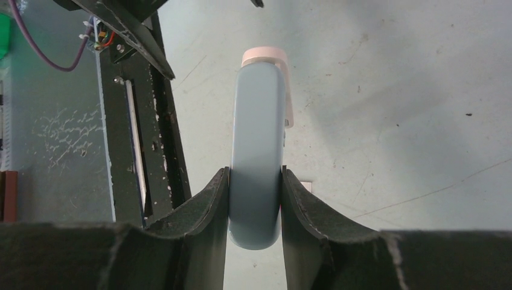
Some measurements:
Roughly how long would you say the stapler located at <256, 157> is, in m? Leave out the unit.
0.119
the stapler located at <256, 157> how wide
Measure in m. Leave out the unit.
0.027
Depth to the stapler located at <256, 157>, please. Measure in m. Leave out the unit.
0.137
